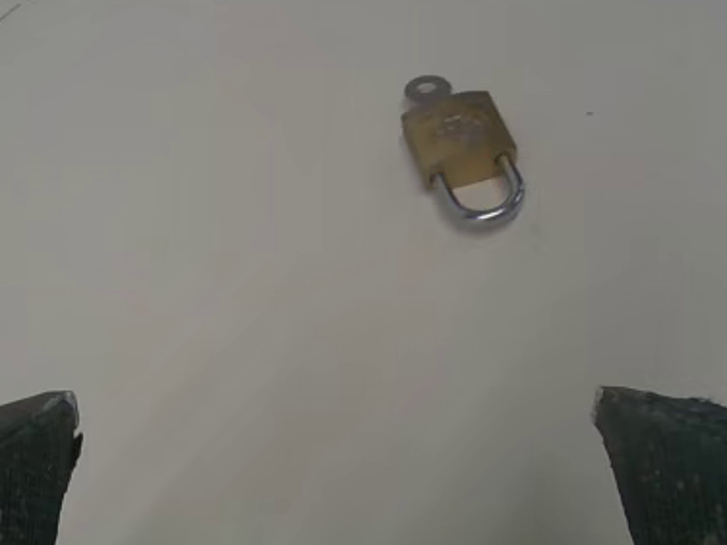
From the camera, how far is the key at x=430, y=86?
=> It's 0.221 m away.
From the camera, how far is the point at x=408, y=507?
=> It's 0.144 m away.
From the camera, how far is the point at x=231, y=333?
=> It's 0.180 m away.
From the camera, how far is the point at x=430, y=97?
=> It's 0.216 m away.
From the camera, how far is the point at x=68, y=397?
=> It's 0.098 m away.
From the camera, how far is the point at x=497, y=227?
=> It's 0.189 m away.
